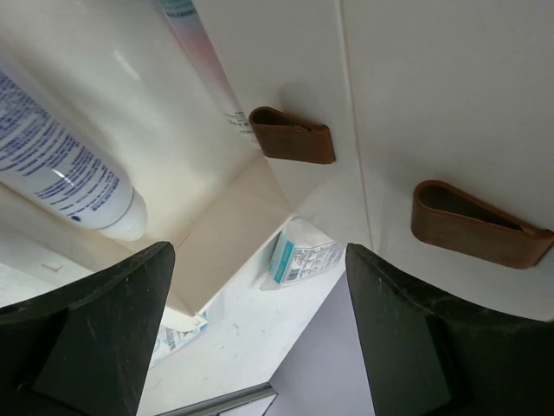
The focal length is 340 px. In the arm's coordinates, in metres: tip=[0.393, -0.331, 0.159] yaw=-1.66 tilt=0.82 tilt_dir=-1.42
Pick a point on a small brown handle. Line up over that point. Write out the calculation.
Small brown handle: at (451, 220)
Where the gripper would land: (117, 144)
Offset right in the picture ≈ 0.021 m
Offset up in the picture ≈ 0.043 m (measured in the arm's xy plane; from this camera angle, the point appears below the landing spot)
Picture right, in the arm's axes = (cos(yaw), sin(yaw)) = (cos(-1.66), sin(-1.66)) = (-0.089, -0.996)
Picture up, in the arm's axes = (-sin(yaw), cos(yaw)) = (0.996, -0.089)
Move = offset right × picture right + offset up × picture up = 0.021 × (-0.089, -0.996) + 0.043 × (0.996, -0.089) = (0.041, -0.025) m
Goal = tip + move = (0.393, -0.331) + (0.041, -0.025) = (0.434, -0.356) m
Distance to move = √(0.041² + (-0.025)²) = 0.048 m
Already lined up (within 0.02 m)? 0.048 ≥ 0.02, so no
